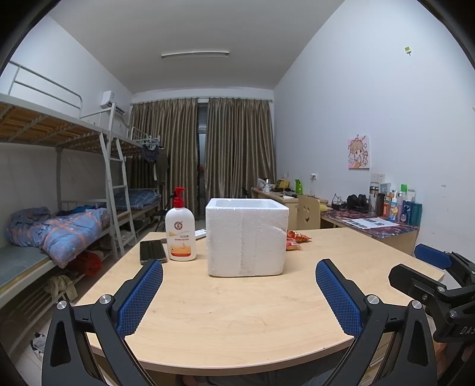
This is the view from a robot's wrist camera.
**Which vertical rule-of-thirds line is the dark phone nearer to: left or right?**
Left

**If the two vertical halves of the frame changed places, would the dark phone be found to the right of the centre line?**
Yes

